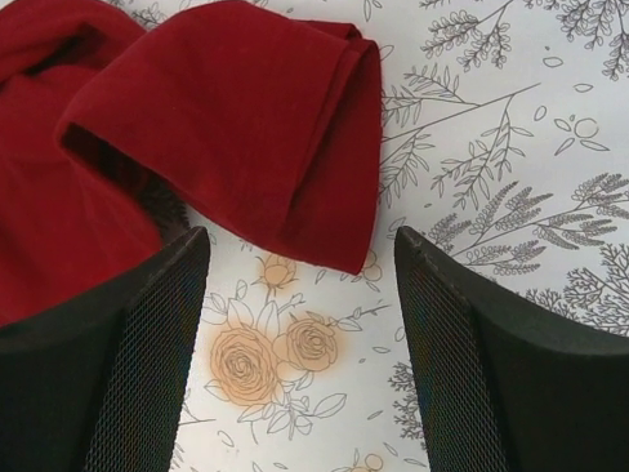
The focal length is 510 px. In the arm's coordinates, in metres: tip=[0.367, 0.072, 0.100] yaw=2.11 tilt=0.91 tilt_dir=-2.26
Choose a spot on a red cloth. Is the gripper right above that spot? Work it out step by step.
Red cloth: pixel (245, 103)
Spot straight below the gripper: (370, 214)
Gap right in the picture ≈ -0.037 m
Gap up in the picture ≈ 0.044 m
Picture right, in the arm's axes = (cos(yaw), sin(yaw)) = (cos(2.11), sin(2.11)) = (-0.513, 0.858)
Picture up, in the arm's axes = (-sin(yaw), cos(yaw)) = (-0.858, -0.513)
Move = gap right × picture right + gap up × picture up = -0.037 × (-0.513, 0.858) + 0.044 × (-0.858, -0.513) = (-0.019, -0.054) m
Goal = tip + move = (0.367, 0.072) + (-0.019, -0.054) = (0.348, 0.018) m
Distance to move = √((-0.019)² + (-0.054)²) = 0.057 m
Lined up (within 0.02 m)? 0.057 ≥ 0.02, so no
